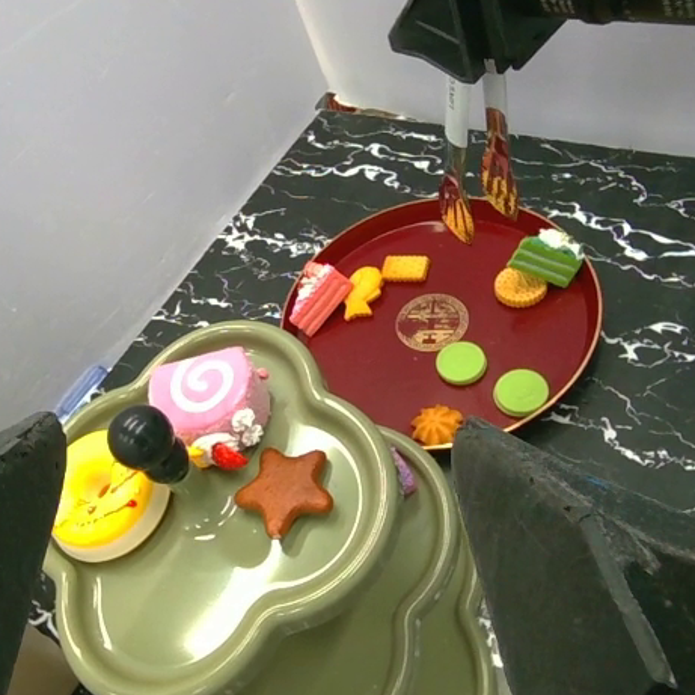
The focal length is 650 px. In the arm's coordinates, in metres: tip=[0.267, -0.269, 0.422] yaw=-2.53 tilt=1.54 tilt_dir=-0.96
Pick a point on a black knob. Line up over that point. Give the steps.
Black knob: at (148, 447)
Where the gripper would land: (418, 674)
Offset right in the image ≈ -0.083 m
Offset up in the image ≈ 0.062 m
Image right, in the arm's axes = (cos(yaw), sin(yaw)) = (cos(-2.53), sin(-2.53)) = (-0.819, -0.574)
Image up, in the arm's axes = (-sin(yaw), cos(yaw)) = (0.574, -0.819)
Move = offset right · image right + offset up · image up = -0.083 · (-0.819, -0.574) + 0.062 · (0.574, -0.819) = (0.104, -0.003) m
Goal = tip + move = (0.267, -0.269) + (0.104, -0.003) = (0.371, -0.272) m
Distance to move = √(0.104² + (-0.003)²) = 0.104 m
Already lined up (within 0.02 m)? 0.104 ≥ 0.02, so no
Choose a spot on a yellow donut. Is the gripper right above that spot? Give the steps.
Yellow donut: at (112, 507)
Where the gripper would land: (418, 674)
Offset right in the image ≈ -0.122 m
Offset up in the image ≈ 0.058 m
Image right, in the arm's axes = (cos(yaw), sin(yaw)) = (cos(-2.53), sin(-2.53)) = (-0.819, -0.574)
Image up, in the arm's axes = (-sin(yaw), cos(yaw)) = (0.574, -0.819)
Move = offset right · image right + offset up · image up = -0.122 · (-0.819, -0.574) + 0.058 · (0.574, -0.819) = (0.133, 0.023) m
Goal = tip + move = (0.267, -0.269) + (0.133, 0.023) = (0.400, -0.246) m
Distance to move = √(0.133² + 0.023²) = 0.135 m
Lined up (within 0.02 m)? 0.135 ≥ 0.02, so no
